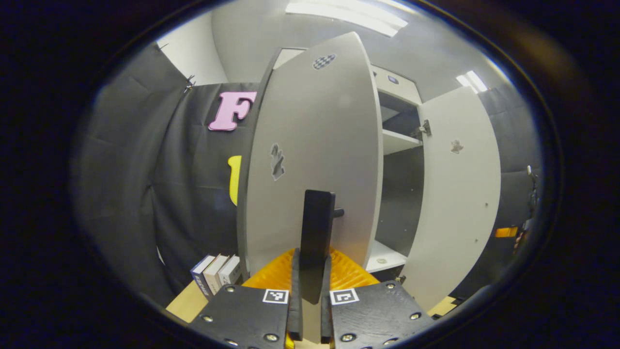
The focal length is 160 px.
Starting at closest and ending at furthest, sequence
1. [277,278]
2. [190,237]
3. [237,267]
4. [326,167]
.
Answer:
[277,278] < [326,167] < [237,267] < [190,237]

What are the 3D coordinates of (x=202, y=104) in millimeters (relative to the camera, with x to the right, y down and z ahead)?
(-325, -253, 342)

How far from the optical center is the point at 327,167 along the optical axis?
5.67 inches

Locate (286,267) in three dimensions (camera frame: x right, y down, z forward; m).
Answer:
(-0.018, 0.081, 0.102)

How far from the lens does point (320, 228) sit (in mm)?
112

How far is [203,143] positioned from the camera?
1.112ft

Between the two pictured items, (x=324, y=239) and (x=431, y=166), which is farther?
(x=431, y=166)

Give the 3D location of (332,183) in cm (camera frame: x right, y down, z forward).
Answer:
(2.2, 0.7, 14.1)

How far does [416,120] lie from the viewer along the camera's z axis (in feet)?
0.61

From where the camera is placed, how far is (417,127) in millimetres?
186

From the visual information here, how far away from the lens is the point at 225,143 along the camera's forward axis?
1.162 ft

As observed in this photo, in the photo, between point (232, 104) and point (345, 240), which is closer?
point (345, 240)

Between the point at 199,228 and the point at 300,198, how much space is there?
1.178 feet

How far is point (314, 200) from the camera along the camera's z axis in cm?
11.6

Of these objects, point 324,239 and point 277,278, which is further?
point 324,239

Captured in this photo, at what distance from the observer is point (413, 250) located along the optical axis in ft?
0.55

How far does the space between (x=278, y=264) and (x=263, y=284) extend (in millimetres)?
33

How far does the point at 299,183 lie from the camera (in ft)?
0.49

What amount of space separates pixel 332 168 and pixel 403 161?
17.0 cm

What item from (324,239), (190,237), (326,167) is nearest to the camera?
(324,239)

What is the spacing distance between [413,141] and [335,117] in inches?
5.36

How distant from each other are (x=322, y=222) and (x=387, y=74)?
0.25m

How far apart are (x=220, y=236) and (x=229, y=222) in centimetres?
5.9
